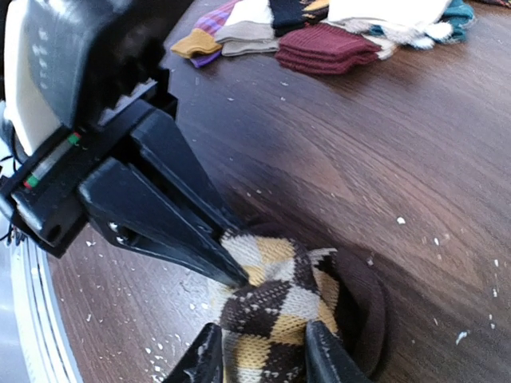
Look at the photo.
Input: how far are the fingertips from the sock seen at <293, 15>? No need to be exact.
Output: 233 millimeters.
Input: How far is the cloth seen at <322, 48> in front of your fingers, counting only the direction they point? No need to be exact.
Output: 130 millimeters.
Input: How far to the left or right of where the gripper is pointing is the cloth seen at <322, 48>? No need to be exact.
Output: 42 millimeters to the right.
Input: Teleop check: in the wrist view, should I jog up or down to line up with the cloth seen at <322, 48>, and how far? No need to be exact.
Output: 111 millimeters up.
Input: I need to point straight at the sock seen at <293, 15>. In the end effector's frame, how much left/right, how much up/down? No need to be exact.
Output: 28 millimeters to the right, 146 millimeters up.
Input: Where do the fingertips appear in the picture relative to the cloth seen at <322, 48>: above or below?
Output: Below.
